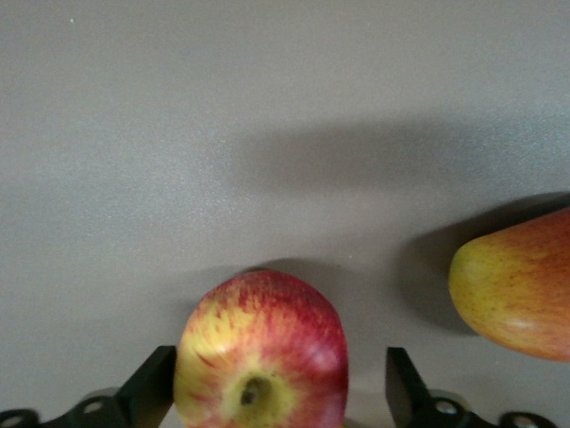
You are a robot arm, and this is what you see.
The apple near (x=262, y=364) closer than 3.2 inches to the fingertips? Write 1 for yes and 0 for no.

1

